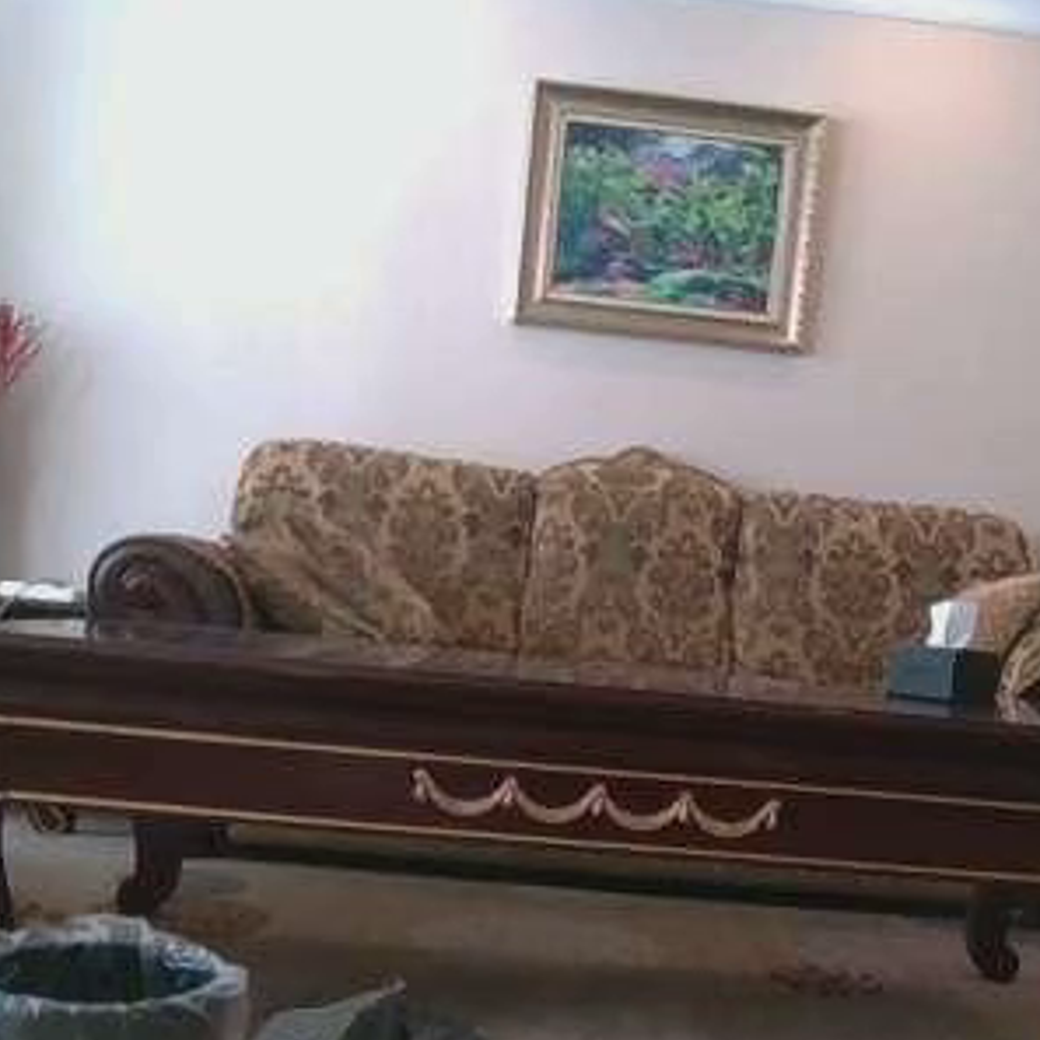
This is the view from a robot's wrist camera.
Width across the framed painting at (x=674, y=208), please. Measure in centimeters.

Something like 77.3 centimeters.

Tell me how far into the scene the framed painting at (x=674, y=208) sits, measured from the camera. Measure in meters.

Depth: 3.737 meters.

